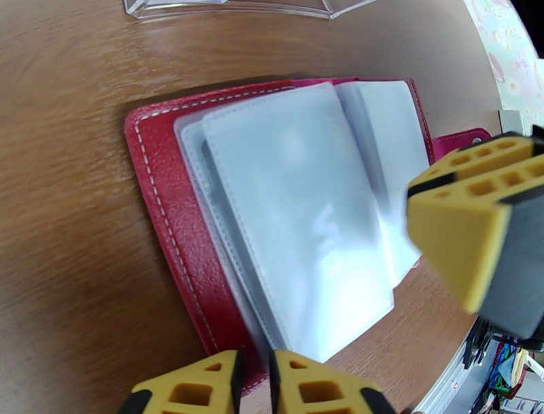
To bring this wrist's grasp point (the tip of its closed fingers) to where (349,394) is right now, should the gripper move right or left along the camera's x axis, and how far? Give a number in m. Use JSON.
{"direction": "right", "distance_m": 0.020}

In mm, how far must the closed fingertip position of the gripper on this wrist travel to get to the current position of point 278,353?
10

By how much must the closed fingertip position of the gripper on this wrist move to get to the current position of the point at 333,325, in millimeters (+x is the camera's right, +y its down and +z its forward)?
(25, -8, 8)

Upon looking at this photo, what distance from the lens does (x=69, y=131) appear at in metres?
0.063

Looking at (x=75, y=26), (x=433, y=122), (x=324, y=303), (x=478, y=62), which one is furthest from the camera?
(x=478, y=62)

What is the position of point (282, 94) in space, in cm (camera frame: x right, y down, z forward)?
(0.7, -3.9, 8.7)

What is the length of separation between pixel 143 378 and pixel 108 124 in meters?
0.079

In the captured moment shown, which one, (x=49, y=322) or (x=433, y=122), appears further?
(x=433, y=122)

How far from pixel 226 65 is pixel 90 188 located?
0.057 meters

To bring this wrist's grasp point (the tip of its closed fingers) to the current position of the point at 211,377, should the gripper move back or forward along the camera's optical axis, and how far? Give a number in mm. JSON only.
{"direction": "back", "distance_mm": 21}

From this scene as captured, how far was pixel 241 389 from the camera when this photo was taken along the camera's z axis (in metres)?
0.088

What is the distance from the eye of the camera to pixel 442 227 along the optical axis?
7.3cm

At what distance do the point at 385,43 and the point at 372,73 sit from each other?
3.4 cm

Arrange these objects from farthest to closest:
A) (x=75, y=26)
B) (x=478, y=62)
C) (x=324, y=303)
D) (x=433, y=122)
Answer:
(x=478, y=62)
(x=433, y=122)
(x=324, y=303)
(x=75, y=26)

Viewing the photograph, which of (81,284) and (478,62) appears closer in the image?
(81,284)

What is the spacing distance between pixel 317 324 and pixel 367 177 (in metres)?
0.061

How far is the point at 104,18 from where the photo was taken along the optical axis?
6.2 cm

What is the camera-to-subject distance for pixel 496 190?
6.3 cm

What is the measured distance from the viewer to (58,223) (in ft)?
0.206

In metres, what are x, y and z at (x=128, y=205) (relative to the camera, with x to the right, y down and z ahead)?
(-0.036, -0.003, 0.073)

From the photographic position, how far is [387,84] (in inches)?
4.51

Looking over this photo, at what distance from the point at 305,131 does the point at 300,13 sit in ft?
0.195

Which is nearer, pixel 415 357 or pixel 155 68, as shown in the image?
pixel 155 68

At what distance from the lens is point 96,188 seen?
6.8cm

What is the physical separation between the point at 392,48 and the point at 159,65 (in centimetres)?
13.4

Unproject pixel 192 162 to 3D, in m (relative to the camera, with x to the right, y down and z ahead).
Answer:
(-0.019, -0.014, 0.077)

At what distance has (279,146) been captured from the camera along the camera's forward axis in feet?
0.283
